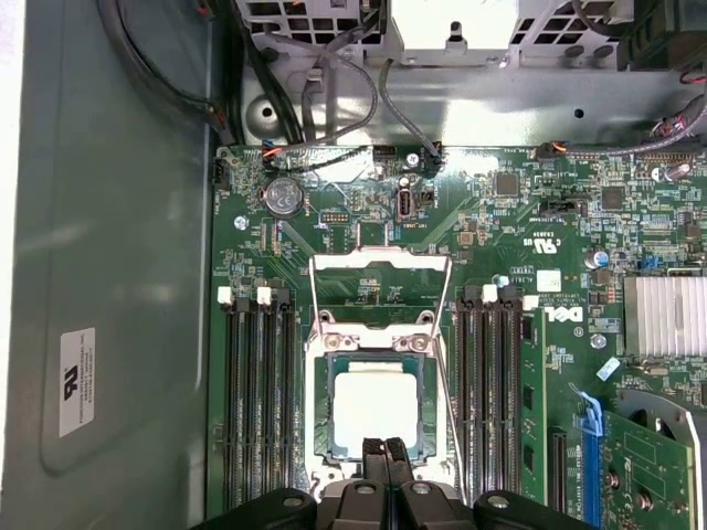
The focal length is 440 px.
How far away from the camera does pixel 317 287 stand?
238 mm

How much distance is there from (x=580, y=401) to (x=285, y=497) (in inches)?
7.58

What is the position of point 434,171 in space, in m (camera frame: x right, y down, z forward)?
(0.045, -0.055, 0.242)

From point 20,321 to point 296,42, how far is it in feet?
0.623

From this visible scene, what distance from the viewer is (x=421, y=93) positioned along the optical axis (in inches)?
10.15

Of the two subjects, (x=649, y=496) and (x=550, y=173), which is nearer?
(x=649, y=496)

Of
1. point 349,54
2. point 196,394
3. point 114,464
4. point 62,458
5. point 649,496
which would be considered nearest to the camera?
point 62,458

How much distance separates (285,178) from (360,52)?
0.091m

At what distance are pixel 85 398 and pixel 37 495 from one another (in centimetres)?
2.8

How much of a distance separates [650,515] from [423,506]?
148 mm

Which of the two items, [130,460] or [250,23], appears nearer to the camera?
[130,460]

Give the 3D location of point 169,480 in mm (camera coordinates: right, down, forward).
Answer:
(-84, 97, 199)

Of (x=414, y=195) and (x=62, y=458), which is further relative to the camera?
(x=414, y=195)

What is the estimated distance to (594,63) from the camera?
0.258 m

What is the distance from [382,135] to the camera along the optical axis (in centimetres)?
25.6

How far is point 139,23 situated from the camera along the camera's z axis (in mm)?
163

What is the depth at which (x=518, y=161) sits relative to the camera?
0.241 m

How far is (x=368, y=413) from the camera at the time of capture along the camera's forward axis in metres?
0.226

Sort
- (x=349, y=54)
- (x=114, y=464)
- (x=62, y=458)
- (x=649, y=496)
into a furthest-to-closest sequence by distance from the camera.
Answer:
1. (x=349, y=54)
2. (x=649, y=496)
3. (x=114, y=464)
4. (x=62, y=458)

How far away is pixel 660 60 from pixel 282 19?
18.1 cm

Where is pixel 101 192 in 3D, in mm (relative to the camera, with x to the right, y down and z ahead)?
(-83, -26, 144)

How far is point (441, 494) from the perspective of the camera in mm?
105

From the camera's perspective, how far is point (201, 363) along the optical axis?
0.762 feet
